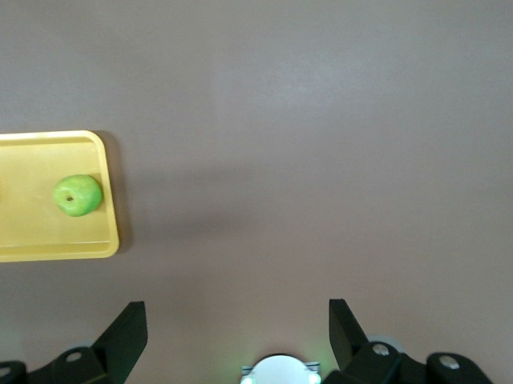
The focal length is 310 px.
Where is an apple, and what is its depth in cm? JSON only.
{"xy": [78, 195], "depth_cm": 57.6}
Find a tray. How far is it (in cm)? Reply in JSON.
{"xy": [57, 249], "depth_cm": 66.1}
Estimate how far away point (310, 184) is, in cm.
63.8
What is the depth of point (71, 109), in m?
0.608
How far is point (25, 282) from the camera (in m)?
0.696
